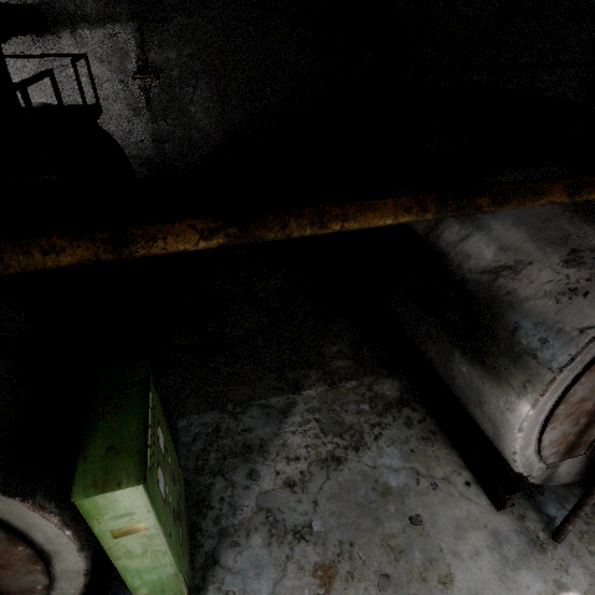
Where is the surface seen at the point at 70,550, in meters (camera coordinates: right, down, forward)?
(-1.77, 1.97, 3.06)

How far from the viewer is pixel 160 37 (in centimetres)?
1088

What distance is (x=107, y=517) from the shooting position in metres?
2.99

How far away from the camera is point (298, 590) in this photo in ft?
14.3

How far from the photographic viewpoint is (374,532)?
192 inches

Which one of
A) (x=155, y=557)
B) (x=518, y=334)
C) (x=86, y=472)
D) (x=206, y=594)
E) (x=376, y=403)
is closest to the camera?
(x=86, y=472)

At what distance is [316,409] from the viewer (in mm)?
6445

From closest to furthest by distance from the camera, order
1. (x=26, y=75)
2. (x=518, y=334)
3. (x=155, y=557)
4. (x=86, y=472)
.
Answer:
1. (x=86, y=472)
2. (x=155, y=557)
3. (x=518, y=334)
4. (x=26, y=75)

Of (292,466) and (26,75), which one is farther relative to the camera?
(26,75)

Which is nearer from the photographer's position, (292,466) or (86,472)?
(86,472)

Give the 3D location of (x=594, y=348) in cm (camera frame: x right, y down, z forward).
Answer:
(261, 45, 348)

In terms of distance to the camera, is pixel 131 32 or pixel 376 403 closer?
pixel 376 403

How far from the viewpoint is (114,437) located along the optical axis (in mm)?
3144

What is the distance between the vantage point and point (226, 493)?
5.29 meters

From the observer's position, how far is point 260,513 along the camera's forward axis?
16.6ft

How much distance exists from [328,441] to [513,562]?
8.64ft

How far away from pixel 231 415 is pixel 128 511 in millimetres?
3352

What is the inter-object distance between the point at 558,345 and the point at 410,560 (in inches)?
119

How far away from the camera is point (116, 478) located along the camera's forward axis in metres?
2.86

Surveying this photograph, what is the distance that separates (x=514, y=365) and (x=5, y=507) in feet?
14.4

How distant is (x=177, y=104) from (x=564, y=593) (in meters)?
13.4

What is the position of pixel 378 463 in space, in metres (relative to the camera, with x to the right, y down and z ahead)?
(1.15, 2.38, 5.63)

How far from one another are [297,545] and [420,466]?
6.67 feet
